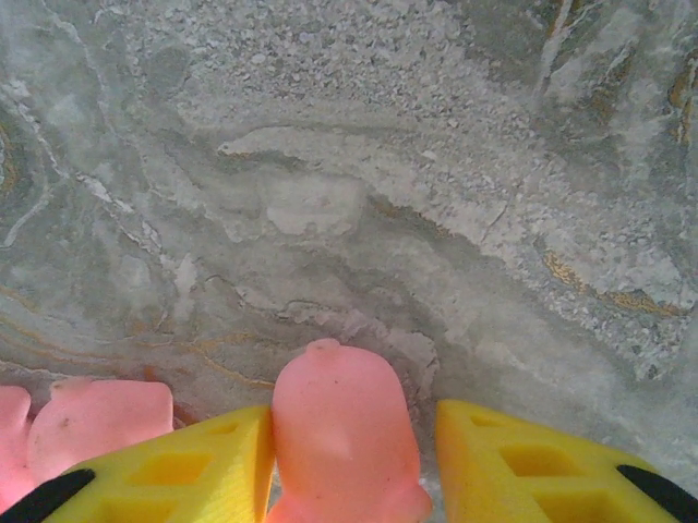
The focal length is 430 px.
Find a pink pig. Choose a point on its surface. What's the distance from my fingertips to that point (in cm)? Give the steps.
Where the fingertips would meet: pixel (355, 423), depth ≈ 9.3 cm
Pink pig: pixel (347, 452), depth ≈ 8.1 cm
Ahead = object depth - fingertip depth = 8.1 - 9.3 = -1.2 cm
Right of the fingertips ≈ -0.2 cm
Down from the fingertips ≈ 0.1 cm
Total distance = sqrt(ahead^2 + right^2 + down^2) = sqrt((-1.2)^2 + (-0.2)^2 + 0.1^2) = 1.2 cm
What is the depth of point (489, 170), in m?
0.10
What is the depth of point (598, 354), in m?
0.10
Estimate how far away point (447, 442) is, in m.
0.08
